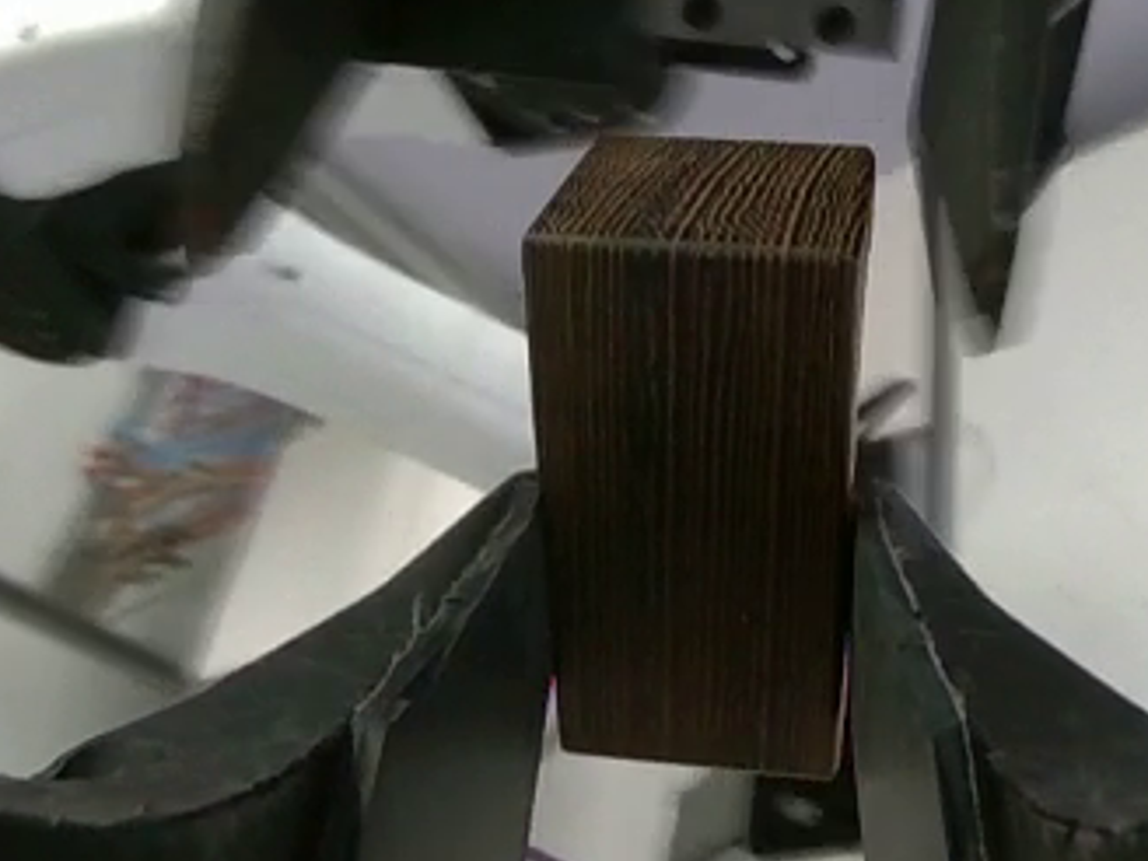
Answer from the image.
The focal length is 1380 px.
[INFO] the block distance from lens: 0.123 m
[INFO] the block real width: 0.029 m
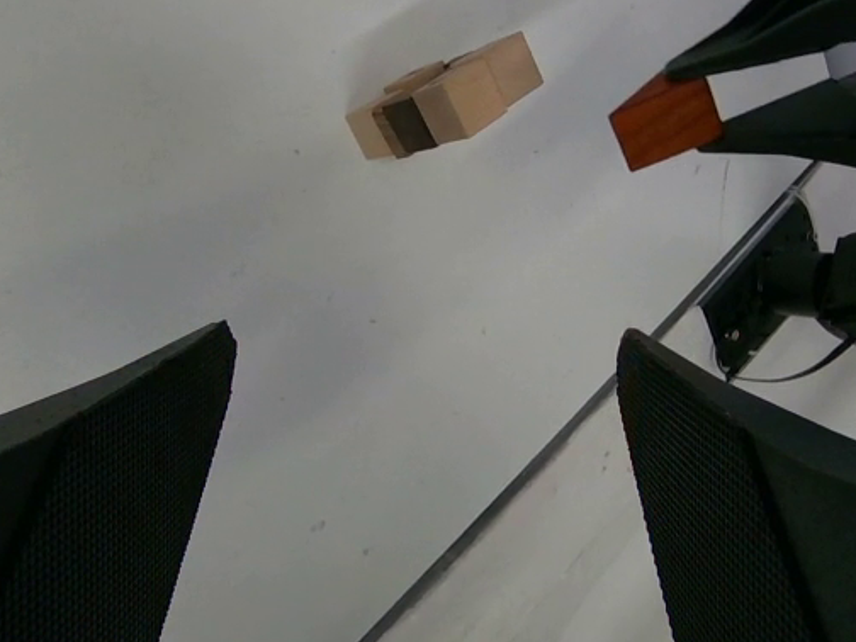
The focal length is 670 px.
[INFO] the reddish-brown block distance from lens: 0.279 m
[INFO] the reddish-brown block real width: 0.042 m
